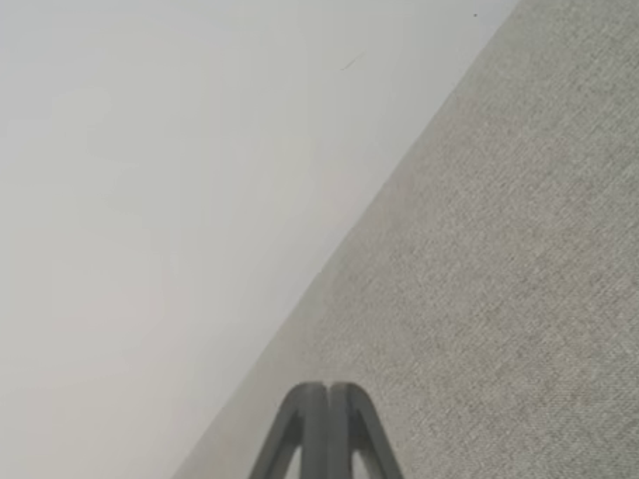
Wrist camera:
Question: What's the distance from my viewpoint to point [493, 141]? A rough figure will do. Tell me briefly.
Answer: 304 millimetres or so.

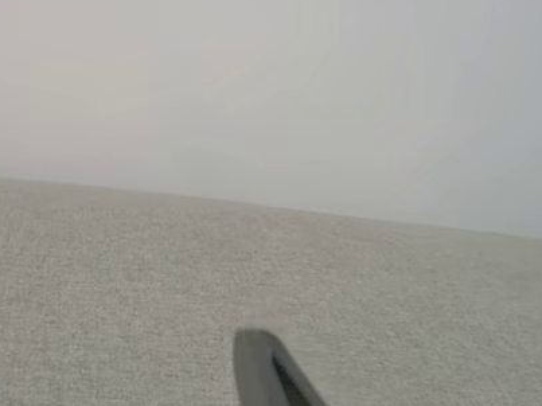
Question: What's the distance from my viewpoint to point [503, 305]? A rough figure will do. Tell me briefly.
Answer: 412 millimetres or so.

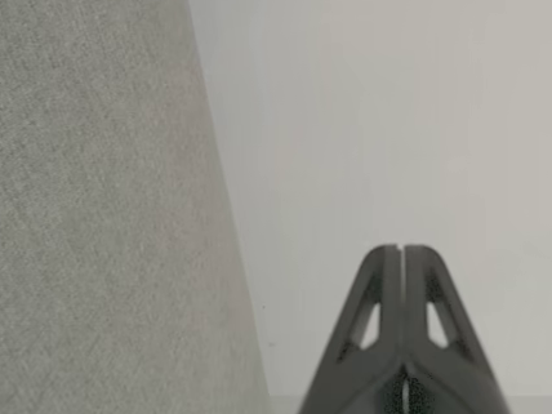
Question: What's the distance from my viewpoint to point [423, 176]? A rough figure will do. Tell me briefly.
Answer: 456 millimetres or so.

